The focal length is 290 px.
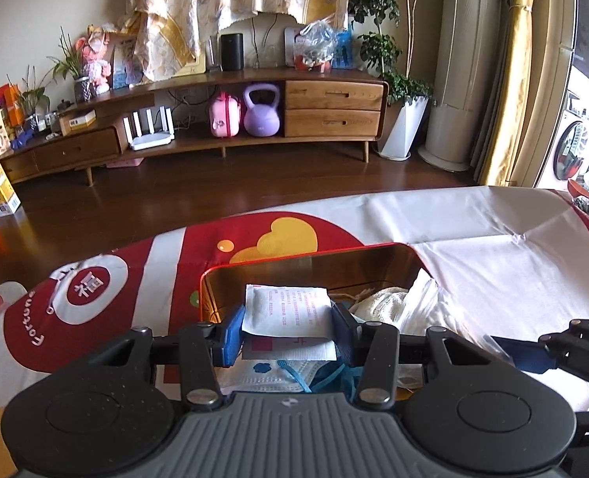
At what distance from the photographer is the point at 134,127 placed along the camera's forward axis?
1.301 meters

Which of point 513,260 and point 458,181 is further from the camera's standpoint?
point 458,181

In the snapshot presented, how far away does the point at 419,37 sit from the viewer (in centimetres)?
123.7

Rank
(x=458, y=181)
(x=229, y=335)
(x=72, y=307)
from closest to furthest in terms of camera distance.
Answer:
(x=229, y=335) < (x=72, y=307) < (x=458, y=181)

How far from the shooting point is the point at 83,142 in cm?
113.7

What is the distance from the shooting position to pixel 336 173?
1464mm

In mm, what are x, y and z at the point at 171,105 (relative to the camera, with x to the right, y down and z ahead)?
(-687, -749, 1420)

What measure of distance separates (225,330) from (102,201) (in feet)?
4.875

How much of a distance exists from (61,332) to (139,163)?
1.533 m

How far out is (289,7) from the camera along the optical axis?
3.548 feet

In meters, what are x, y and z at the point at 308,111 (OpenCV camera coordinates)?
(0.068, -0.609, 1.308)

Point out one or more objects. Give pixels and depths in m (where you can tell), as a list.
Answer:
- white mesh wad [381,299]
- long wooden cabinet [331,108]: 1.311 m
- open red tin box [292,258]: 0.230 m

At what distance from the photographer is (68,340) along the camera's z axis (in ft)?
0.696

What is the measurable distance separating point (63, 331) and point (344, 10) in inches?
62.41

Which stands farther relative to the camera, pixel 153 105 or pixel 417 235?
pixel 153 105

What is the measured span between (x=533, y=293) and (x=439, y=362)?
0.329 metres

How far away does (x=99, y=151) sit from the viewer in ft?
3.927

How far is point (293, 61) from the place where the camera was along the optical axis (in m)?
1.353
